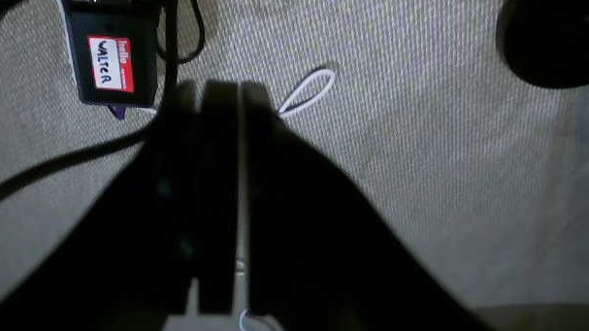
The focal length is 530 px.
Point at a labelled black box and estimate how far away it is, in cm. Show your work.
Position in the image: (112, 62)
Edges: (109, 104), (111, 1)
Apparent size = √((111 − 109)² + (104 − 1)²) = 103 px
Physical size ≈ 12.7 cm
Depth = focal length × physical size ÷ apparent size = 530 × 12.7 ÷ 103 = 65.3 cm
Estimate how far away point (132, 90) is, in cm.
66.2
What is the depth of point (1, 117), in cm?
77.3
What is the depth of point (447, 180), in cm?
85.0
